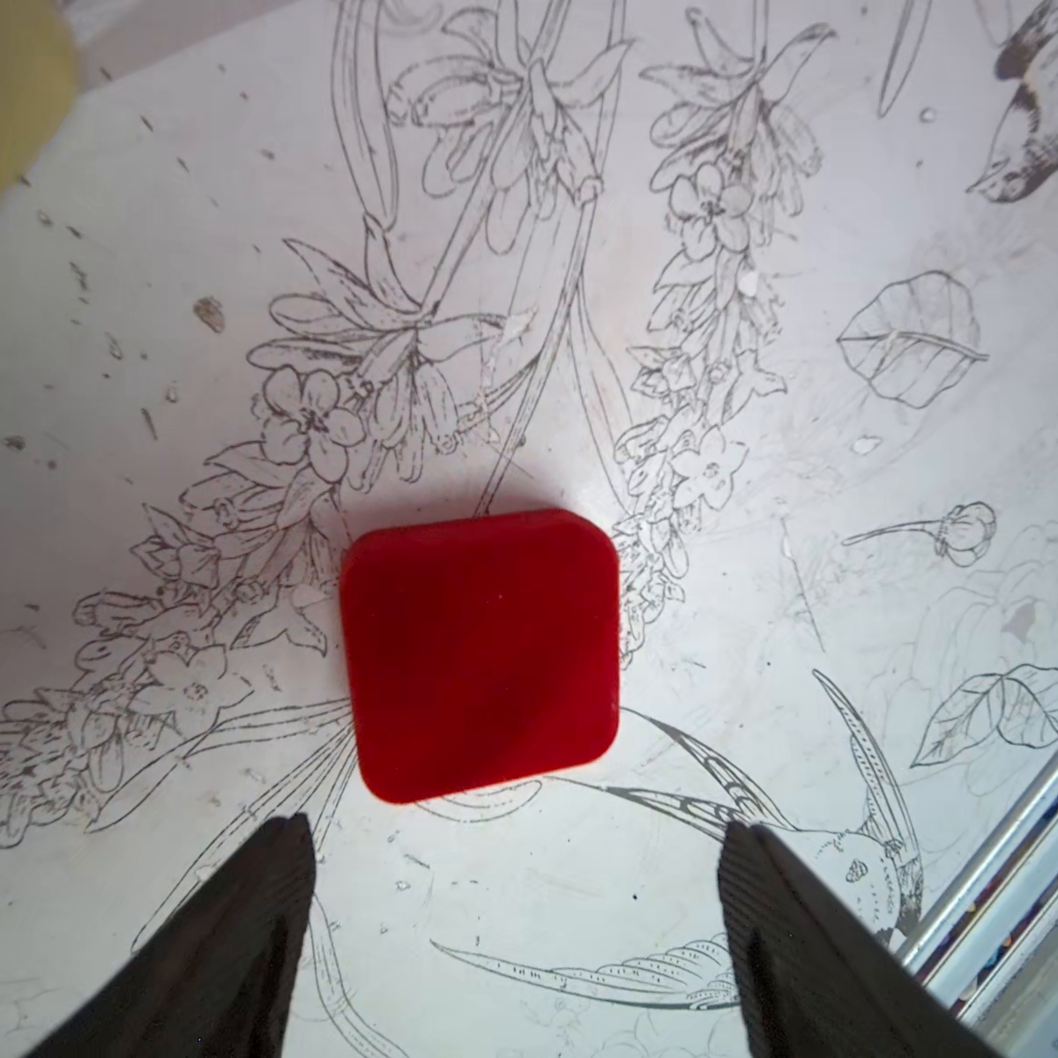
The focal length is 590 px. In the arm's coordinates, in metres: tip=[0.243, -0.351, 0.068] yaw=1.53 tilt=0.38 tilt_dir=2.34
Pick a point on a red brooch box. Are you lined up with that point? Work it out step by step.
Red brooch box: pixel (480, 654)
Where the gripper would land: (482, 744)
Gap right in the picture ≈ -0.001 m
Gap up in the picture ≈ 0.019 m
Picture right, in the arm's axes = (cos(yaw), sin(yaw)) = (cos(1.53), sin(1.53)) = (0.041, 0.999)
Picture up, in the arm's axes = (-sin(yaw), cos(yaw)) = (-0.999, 0.041)
Move = gap right × picture right + gap up × picture up = -0.001 × (0.041, 0.999) + 0.019 × (-0.999, 0.041) = (-0.019, 0.000) m
Target = tip + move = (0.243, -0.351) + (-0.019, 0.000) = (0.224, -0.351) m
Distance to move = √((-0.019)² + 0.000²) = 0.019 m
Lined up (within 0.02 m)? 0.019 < 0.02, so yes
